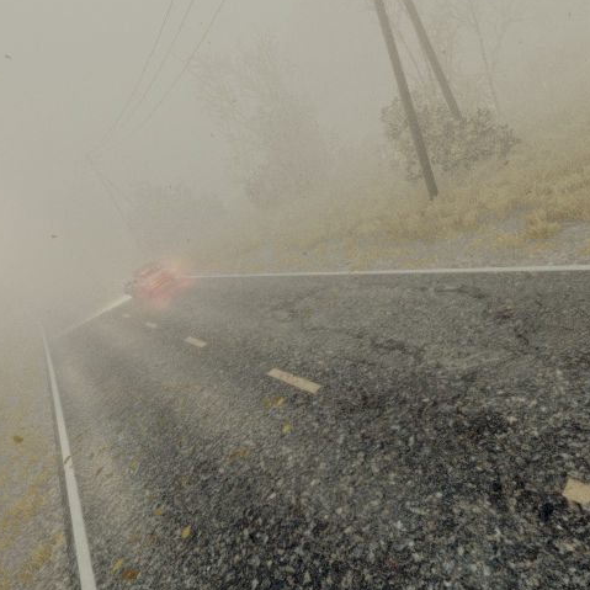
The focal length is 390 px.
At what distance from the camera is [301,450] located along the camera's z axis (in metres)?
5.13

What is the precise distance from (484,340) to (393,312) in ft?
6.80

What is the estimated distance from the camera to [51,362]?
61.6 feet

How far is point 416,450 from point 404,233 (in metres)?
7.73

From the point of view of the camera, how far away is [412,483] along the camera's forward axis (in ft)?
12.8

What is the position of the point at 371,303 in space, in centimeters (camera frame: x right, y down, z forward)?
(155, 15, 783)

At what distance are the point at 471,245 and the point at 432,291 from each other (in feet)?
6.63

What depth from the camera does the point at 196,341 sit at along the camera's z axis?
1089 cm

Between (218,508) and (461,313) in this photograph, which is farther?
(461,313)

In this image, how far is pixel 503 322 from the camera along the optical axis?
5.32 m

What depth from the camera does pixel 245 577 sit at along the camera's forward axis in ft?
13.3

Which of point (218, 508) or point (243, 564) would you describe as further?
point (218, 508)

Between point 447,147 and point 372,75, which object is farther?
point 372,75

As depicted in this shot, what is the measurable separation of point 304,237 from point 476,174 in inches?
270

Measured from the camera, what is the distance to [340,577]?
11.5 feet

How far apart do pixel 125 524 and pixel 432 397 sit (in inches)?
181

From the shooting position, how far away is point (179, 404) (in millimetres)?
8094

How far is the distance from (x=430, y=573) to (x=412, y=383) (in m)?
2.28

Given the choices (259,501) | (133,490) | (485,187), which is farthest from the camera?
(485,187)

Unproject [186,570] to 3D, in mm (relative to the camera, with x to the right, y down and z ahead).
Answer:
(-1160, 2986, 4510)

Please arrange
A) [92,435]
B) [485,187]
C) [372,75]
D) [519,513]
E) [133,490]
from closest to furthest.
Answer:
[519,513] < [133,490] < [92,435] < [485,187] < [372,75]

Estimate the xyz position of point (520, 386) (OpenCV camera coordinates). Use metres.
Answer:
(2.48, 0.99, 4.22)
